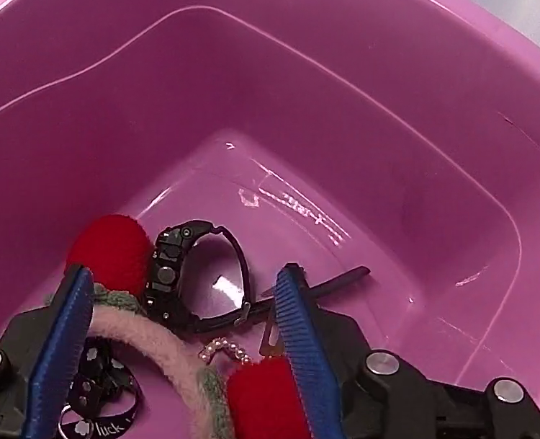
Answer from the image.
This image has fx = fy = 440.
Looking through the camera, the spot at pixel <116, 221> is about 27 centimeters away.
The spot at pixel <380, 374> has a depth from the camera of 8 centimeters.
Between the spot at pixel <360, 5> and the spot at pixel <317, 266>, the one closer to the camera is the spot at pixel <360, 5>.
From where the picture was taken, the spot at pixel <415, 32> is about 15 centimeters away.
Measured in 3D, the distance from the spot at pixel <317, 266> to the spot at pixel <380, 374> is 21 centimeters.
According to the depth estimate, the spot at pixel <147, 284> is 25 centimeters from the camera.
